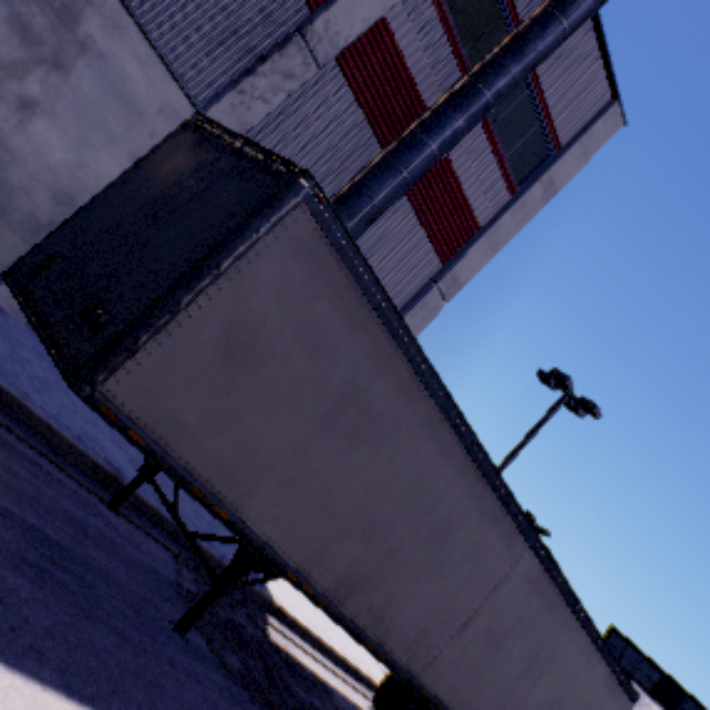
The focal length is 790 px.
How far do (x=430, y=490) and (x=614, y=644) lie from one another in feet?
197

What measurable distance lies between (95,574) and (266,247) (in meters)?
3.74

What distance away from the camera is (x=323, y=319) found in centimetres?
822

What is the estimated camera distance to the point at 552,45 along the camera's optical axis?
53.7ft

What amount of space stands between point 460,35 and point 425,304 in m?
6.80

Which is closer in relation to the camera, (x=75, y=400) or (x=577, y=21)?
(x=75, y=400)

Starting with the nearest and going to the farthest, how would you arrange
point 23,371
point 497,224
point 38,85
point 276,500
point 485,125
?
point 276,500 < point 23,371 < point 38,85 < point 485,125 < point 497,224

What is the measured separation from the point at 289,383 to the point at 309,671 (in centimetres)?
780

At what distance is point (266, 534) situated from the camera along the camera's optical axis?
9.21 m

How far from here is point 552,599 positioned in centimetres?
1405

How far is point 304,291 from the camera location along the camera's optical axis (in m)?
7.90

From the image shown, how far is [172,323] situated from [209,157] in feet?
6.89

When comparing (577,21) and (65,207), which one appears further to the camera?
(577,21)

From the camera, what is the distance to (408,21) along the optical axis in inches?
635

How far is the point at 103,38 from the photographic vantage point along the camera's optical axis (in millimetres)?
12544

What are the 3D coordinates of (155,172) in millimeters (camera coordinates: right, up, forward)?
(-2225, 2047, 8537)

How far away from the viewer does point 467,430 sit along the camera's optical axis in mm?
10656

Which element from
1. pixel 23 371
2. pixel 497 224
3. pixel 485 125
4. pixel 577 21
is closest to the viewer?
pixel 23 371

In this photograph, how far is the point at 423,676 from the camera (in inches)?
497

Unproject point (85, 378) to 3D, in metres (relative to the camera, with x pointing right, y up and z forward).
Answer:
(-2.34, -0.16, 6.96)

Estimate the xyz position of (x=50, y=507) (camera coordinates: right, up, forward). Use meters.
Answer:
(-3.21, -1.53, 8.71)

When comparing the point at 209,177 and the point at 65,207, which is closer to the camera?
the point at 209,177

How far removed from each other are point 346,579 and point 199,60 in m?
9.13
